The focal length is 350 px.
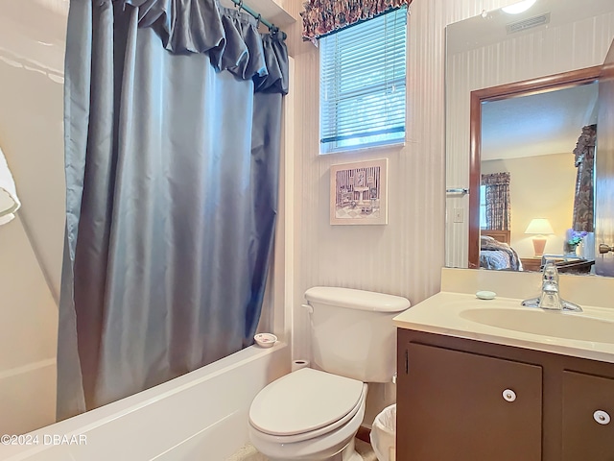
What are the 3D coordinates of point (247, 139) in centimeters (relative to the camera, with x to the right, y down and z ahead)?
(-29, -45, 173)

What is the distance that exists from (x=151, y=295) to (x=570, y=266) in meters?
1.54

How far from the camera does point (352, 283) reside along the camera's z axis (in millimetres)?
1689

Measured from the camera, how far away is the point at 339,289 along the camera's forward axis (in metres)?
1.62

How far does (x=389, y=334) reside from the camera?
1.41 m

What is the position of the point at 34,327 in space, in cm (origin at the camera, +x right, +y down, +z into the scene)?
(-110, 39, 141)

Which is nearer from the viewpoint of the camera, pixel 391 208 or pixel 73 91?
pixel 73 91

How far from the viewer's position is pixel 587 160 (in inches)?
47.7

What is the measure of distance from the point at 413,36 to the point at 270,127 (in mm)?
787

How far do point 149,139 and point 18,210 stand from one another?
1.92ft

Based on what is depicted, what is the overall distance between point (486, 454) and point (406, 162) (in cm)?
108

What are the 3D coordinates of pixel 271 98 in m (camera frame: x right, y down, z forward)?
(-0.19, -0.69, 1.83)

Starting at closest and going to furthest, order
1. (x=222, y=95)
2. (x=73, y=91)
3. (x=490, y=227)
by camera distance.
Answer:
(x=73, y=91), (x=490, y=227), (x=222, y=95)

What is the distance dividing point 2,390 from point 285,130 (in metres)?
1.63

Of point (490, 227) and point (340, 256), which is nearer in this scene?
point (490, 227)

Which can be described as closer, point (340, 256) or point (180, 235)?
point (180, 235)

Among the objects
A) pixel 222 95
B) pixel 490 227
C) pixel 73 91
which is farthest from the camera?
pixel 222 95

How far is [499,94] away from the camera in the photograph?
4.48 ft

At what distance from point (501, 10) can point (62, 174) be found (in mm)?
1867

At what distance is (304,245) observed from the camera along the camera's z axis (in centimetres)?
186

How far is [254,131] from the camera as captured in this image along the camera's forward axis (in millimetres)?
1839

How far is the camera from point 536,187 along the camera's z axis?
129 cm

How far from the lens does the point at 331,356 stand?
1.52m
